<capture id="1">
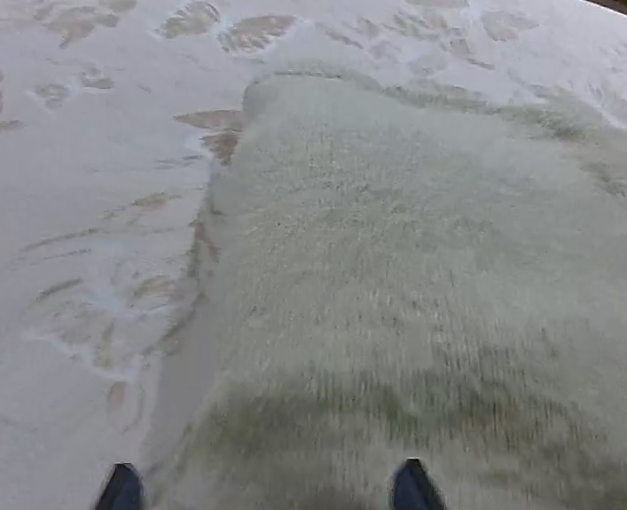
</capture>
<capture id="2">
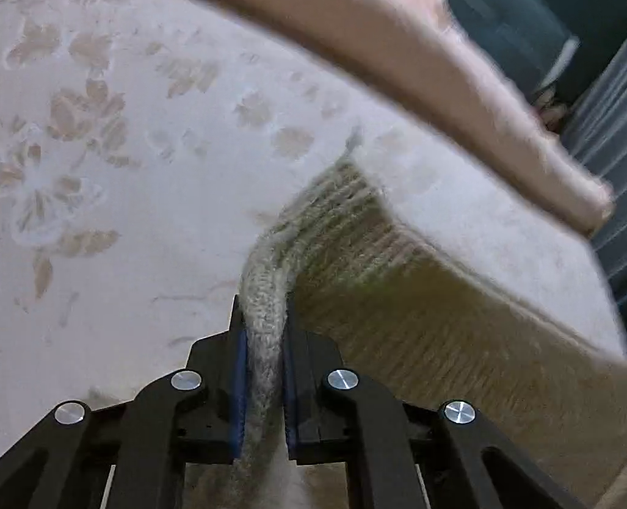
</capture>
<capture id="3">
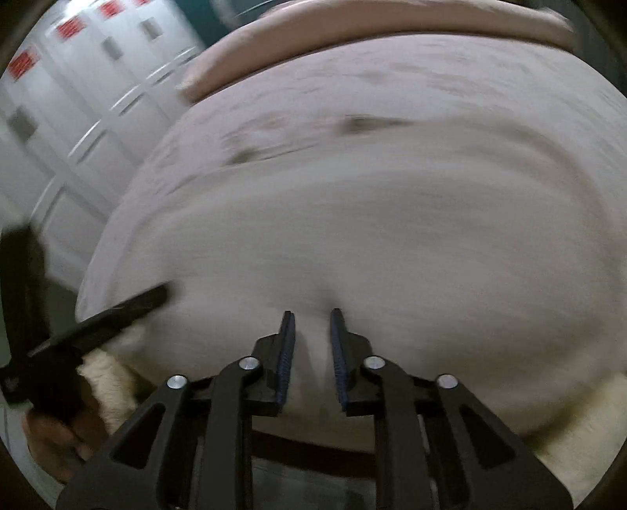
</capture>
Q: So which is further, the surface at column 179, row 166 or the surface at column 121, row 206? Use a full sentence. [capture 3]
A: Measured from the camera, the farther of the surface at column 179, row 166 and the surface at column 121, row 206 is the surface at column 121, row 206.
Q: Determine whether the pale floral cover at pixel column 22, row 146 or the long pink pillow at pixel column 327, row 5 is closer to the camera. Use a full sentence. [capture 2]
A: Comparing how far the pale floral cover at pixel column 22, row 146 and the long pink pillow at pixel column 327, row 5 are from the camera, the nearer is the pale floral cover.
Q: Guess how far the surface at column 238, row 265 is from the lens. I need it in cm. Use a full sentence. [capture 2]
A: Along the camera's viewing axis, the surface at column 238, row 265 is 29.6 cm out.
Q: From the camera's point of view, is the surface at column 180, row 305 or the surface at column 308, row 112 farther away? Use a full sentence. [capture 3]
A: Comparing how far the surface at column 308, row 112 and the surface at column 180, row 305 are from the camera, the farther is the surface at column 308, row 112.
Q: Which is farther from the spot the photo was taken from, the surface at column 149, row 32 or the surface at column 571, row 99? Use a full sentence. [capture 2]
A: Between the surface at column 149, row 32 and the surface at column 571, row 99, the greater distance from the camera belongs to the surface at column 571, row 99.
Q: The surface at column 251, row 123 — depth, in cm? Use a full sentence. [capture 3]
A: From where the picture was taken, the surface at column 251, row 123 is about 36.8 cm away.
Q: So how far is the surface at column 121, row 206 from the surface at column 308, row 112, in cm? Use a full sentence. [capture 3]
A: From the surface at column 121, row 206 to the surface at column 308, row 112 it is 56.9 cm.
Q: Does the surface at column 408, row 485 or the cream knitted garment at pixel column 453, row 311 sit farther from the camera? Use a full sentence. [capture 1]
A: For the surface at column 408, row 485 versus the cream knitted garment at pixel column 453, row 311, the deeper object is the cream knitted garment at pixel column 453, row 311.
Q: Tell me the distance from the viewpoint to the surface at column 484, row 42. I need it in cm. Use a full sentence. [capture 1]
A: Measured from the camera, the surface at column 484, row 42 is 45.2 cm away.
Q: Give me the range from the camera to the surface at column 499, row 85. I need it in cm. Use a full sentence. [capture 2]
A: The depth at the surface at column 499, row 85 is 77.1 cm.
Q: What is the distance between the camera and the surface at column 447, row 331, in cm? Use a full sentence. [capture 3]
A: The surface at column 447, row 331 lies at roughly 11.3 cm from the camera.
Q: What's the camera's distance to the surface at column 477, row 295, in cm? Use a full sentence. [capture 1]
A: From the look of it, the surface at column 477, row 295 is 15.8 cm from the camera.
